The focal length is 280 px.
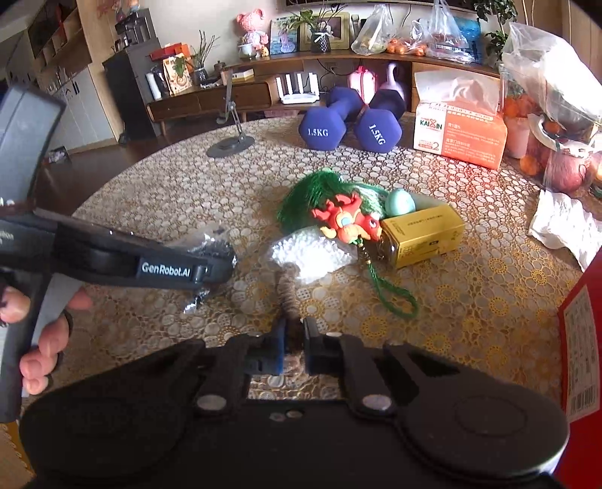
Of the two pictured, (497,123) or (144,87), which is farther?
(144,87)

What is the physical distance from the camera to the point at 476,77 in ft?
0.857

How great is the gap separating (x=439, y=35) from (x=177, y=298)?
1.628 m

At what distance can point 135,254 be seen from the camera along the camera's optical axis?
0.347 feet

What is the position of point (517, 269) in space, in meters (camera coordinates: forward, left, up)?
(0.197, -0.202, -0.012)

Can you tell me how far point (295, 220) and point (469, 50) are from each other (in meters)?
1.647

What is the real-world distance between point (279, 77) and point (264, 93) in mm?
145

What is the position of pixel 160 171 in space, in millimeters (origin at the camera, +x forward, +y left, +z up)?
(430, 235, 147)

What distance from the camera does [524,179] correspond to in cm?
28.6

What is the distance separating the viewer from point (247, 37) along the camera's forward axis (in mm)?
1442

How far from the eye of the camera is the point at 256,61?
1419mm

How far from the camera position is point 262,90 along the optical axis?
1.500 m

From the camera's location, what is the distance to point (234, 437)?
1.81 inches

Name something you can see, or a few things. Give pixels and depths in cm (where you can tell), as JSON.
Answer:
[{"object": "red dragon charm", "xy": [350, 222], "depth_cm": 21.0}, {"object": "brown fuzzy hair tie", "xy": [288, 292]}, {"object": "green tassel", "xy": [324, 192], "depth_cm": 23.7}, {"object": "orange-and-white tissue pack", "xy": [459, 128], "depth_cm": 29.0}, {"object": "red box", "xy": [581, 339]}, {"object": "dark round-based stand", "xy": [230, 145], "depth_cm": 43.4}]

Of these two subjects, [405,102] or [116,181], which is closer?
[116,181]

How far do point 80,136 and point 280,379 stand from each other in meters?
3.859

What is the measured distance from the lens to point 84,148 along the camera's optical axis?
8.567ft

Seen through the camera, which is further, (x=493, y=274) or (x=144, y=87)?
(x=144, y=87)
